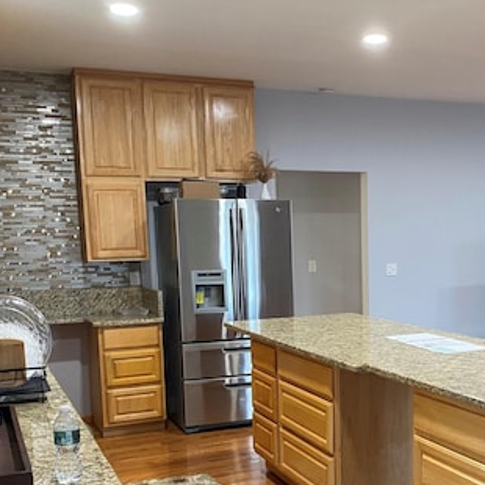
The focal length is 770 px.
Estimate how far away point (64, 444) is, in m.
1.799
